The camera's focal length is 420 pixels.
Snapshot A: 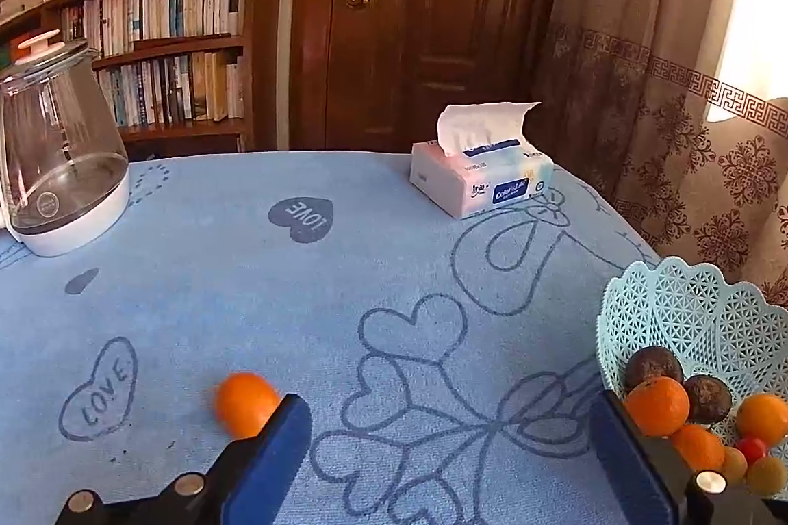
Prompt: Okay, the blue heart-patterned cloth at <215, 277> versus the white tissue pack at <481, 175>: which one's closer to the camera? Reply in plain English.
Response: Looks like the blue heart-patterned cloth.

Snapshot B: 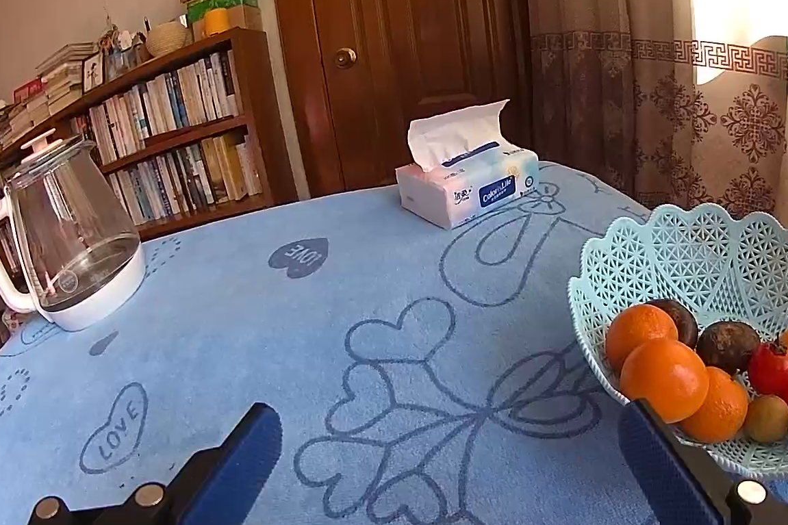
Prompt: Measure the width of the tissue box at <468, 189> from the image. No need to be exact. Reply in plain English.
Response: I'd estimate 13 centimeters.

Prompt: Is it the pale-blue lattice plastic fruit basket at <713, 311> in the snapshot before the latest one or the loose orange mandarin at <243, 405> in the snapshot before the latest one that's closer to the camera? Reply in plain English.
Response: Going with the loose orange mandarin.

